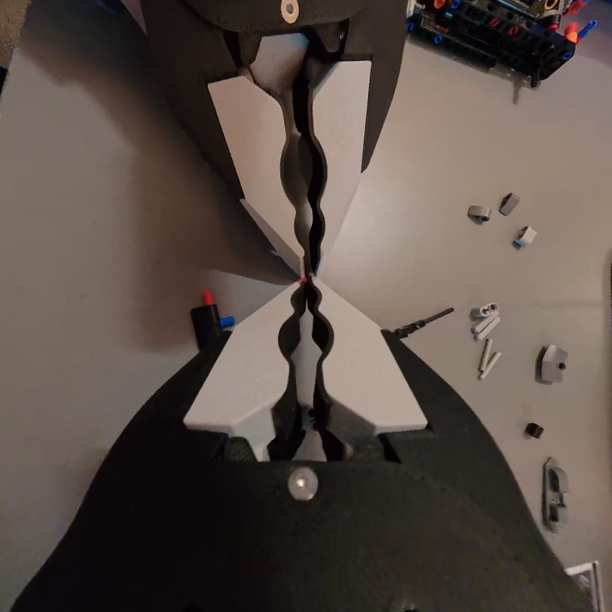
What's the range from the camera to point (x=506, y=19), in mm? 182 mm, roughly.
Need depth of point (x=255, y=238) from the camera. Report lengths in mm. 169 mm or so.
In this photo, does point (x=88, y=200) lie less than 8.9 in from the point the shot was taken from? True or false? true
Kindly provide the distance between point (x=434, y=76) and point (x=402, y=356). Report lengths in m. It comes to 0.236 m.
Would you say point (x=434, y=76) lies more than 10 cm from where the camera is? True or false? true
